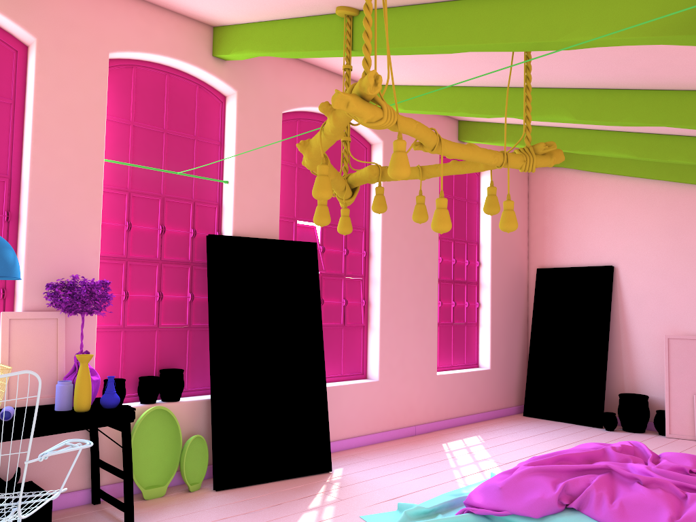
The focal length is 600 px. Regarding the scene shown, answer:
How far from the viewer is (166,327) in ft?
17.8

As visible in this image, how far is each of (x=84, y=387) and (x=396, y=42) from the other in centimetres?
310

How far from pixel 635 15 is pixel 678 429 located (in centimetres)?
633

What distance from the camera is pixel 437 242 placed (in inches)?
308

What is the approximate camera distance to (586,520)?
3980 mm

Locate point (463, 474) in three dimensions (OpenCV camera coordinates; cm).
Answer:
(109, 195, 571)

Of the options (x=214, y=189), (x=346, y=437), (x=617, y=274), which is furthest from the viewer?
(x=617, y=274)

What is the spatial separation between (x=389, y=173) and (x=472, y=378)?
20.3ft

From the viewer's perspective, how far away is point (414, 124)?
276cm

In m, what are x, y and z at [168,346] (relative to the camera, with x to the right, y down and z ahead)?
(-1.61, 0.71, 5.43)

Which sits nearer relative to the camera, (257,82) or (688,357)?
(257,82)

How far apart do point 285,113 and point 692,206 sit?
5.37 metres

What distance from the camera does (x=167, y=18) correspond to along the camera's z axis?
208 inches

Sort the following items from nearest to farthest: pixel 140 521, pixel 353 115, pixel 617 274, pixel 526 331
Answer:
pixel 353 115 < pixel 140 521 < pixel 617 274 < pixel 526 331

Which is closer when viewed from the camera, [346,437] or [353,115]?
[353,115]

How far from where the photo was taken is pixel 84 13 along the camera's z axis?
4.78 m

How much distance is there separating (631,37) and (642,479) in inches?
112

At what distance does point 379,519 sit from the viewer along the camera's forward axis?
14.6 feet

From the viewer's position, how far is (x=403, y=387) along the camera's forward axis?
23.9ft

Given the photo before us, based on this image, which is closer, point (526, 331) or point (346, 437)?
point (346, 437)

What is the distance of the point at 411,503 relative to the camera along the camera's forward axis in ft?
15.9

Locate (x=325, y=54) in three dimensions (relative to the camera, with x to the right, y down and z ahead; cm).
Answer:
(-16, -160, 450)

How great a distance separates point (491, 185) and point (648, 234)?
5.51m
